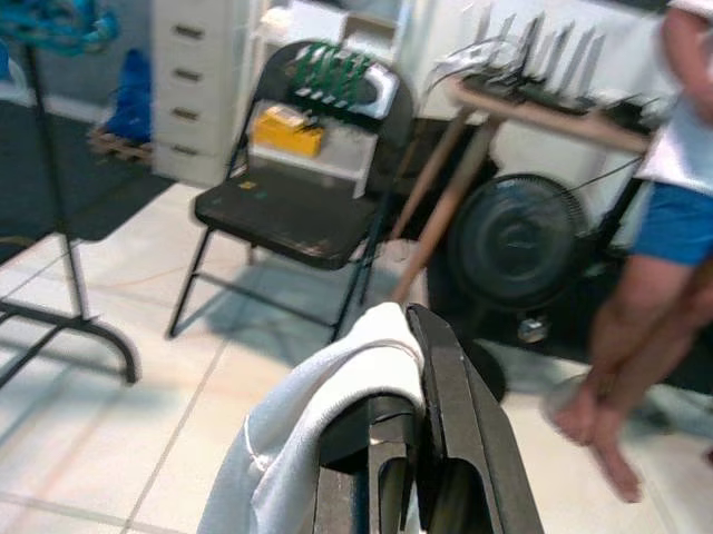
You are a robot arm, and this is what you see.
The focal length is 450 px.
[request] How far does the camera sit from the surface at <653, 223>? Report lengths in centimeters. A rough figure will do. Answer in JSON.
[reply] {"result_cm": 95}
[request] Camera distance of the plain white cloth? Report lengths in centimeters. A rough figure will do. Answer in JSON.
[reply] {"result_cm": 7}
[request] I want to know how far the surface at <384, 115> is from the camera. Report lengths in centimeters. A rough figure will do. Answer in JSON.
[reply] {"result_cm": 106}
